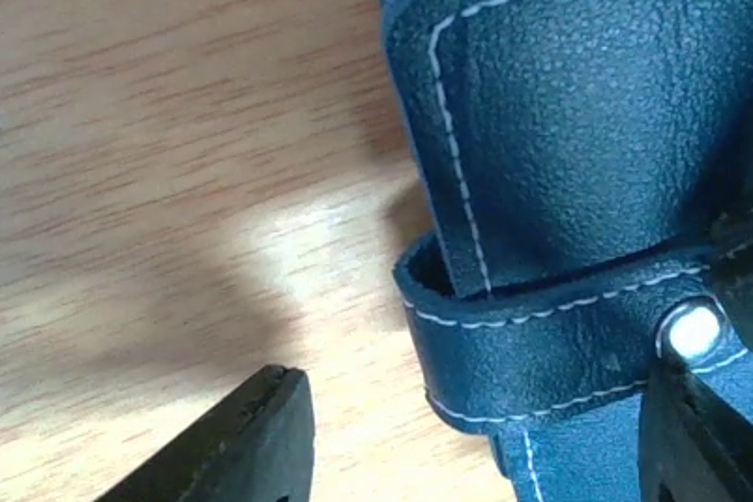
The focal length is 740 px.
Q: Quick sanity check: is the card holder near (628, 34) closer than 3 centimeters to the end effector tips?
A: no
